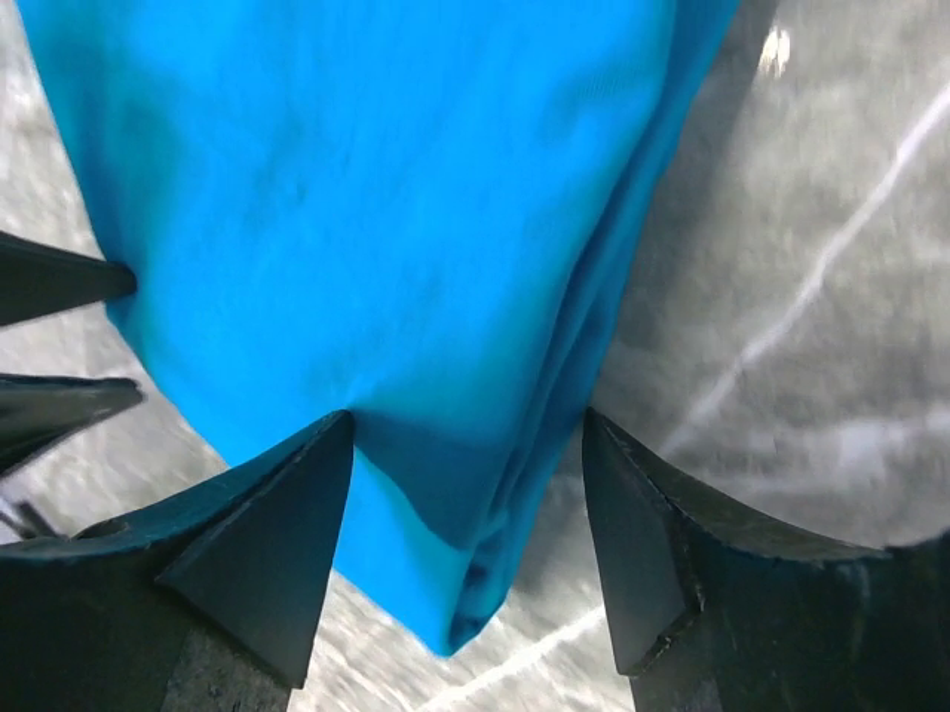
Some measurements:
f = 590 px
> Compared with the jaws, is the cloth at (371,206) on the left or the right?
left
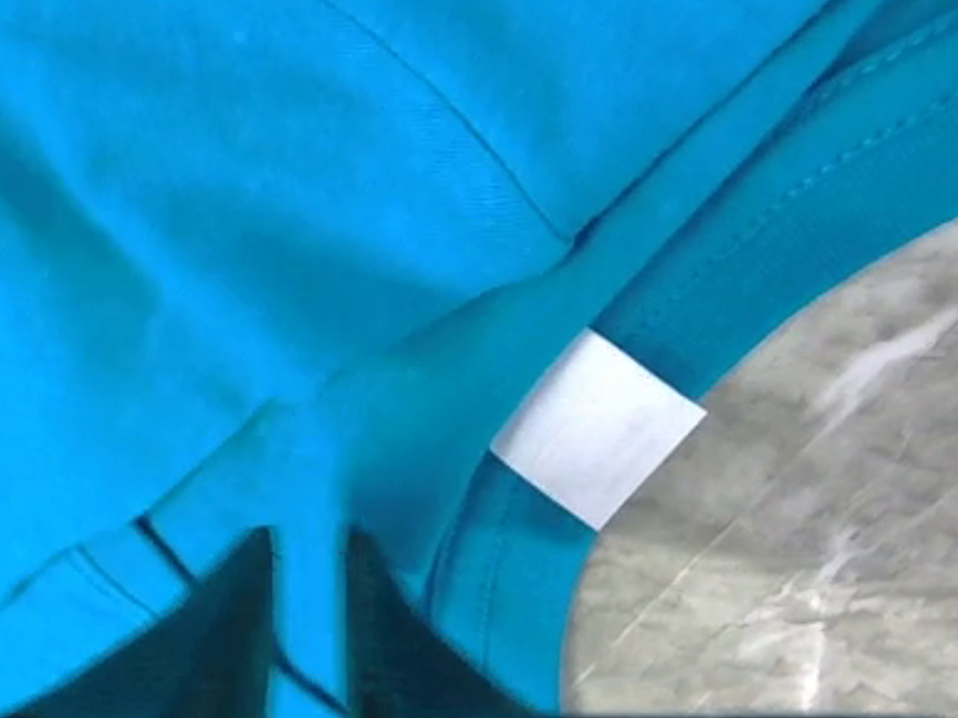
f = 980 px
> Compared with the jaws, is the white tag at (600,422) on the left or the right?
right
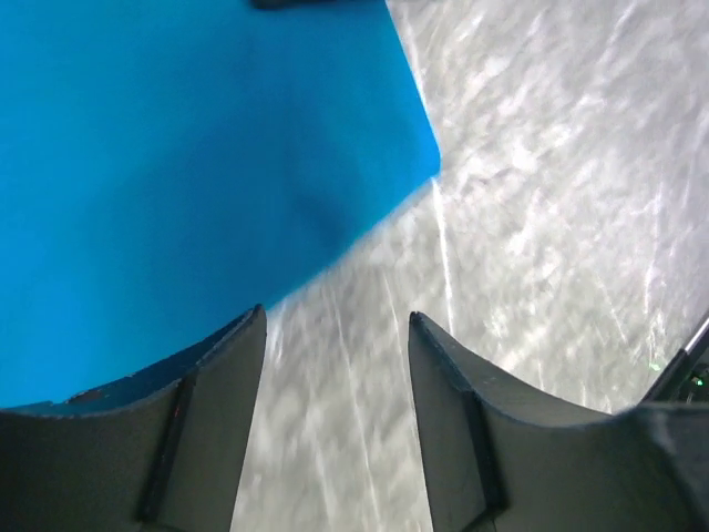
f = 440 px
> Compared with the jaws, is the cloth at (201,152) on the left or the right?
left
